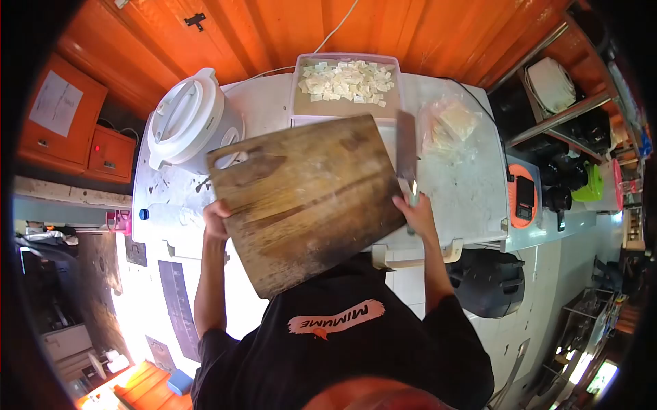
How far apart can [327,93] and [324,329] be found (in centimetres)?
66.3

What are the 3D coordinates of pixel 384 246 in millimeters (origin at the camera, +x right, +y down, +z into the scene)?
(140, 118, 608)

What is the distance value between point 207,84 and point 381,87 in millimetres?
553

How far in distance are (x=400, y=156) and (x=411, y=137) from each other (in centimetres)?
5.7

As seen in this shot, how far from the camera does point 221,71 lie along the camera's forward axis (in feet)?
2.32

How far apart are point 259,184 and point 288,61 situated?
2.349 ft

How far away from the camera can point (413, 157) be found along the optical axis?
43.7 centimetres

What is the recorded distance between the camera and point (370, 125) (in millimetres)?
478

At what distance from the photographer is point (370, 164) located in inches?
18.56

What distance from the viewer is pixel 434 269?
0.42m

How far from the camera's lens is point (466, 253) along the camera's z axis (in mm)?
1075

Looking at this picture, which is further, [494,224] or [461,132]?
[494,224]

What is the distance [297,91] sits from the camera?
636 mm

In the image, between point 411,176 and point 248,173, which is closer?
point 248,173

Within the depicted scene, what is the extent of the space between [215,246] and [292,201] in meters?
0.18

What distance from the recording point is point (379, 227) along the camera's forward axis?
47.1 cm

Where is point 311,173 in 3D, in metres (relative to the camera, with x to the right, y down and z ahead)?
(-0.051, -0.066, 0.414)

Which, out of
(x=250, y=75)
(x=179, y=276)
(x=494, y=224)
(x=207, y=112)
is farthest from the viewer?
(x=179, y=276)

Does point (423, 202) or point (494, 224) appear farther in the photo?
point (494, 224)

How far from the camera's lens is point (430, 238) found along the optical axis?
435 millimetres

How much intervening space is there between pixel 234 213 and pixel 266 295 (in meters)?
0.16

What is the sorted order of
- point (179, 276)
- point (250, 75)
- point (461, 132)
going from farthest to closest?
point (179, 276), point (250, 75), point (461, 132)

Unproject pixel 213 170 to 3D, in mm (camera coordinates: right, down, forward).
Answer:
(-224, -65, 332)
